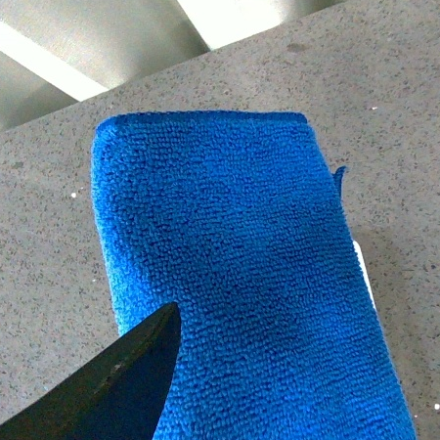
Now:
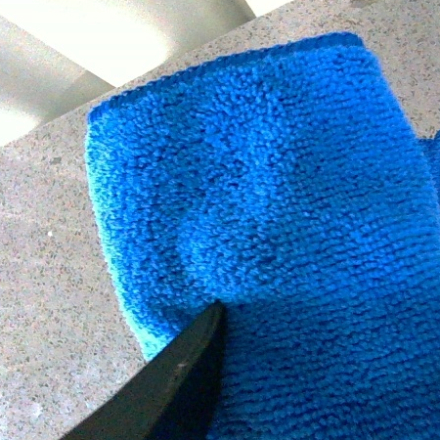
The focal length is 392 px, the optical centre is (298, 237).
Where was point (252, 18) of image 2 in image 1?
[205, 49]
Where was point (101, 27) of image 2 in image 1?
[71, 53]
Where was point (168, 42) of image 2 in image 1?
[130, 67]
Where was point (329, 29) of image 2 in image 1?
[269, 67]
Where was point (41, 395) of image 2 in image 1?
out of view
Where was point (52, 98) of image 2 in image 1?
[15, 107]
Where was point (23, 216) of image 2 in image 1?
out of view
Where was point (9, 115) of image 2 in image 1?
out of view
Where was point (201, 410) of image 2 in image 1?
on the gripper
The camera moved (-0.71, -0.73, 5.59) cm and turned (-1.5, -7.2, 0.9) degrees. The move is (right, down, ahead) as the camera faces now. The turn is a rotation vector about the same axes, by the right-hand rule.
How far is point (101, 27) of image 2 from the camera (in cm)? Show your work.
Same point in image 1: (71, 53)
Lens distortion: small
With the camera's turn undone = (71, 53) rotated by (1.5, 7.2, -0.9) degrees = (128, 55)
Shift in y = 55 - 27 = 28 px
Pixels from centre = 55 - 237 = -182 px
Depth = (focal length × move down - pixels from centre × move ahead) / shift = (392 × (-0.73) - (-182) × 5.59) / 28 = (-286.16 - (-1017.38)) / 28 = 731.22 / 28 = 26.1 cm
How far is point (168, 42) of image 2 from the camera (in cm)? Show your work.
Same point in image 1: (130, 67)
Lens distortion: small
With the camera's turn undone = (130, 67) rotated by (1.5, 7.2, -0.9) degrees = (181, 65)
Shift in y = 65 - 42 = 23 px
Pixels from centre = 65 - 237 = -172 px
Depth = (focal length × move down - pixels from centre × move ahead) / shift = (392 × (-0.73) - (-172) × 5.59) / 23 = (-286.16 - (-961.48)) / 23 = 675.32 / 23 = 29.4 cm
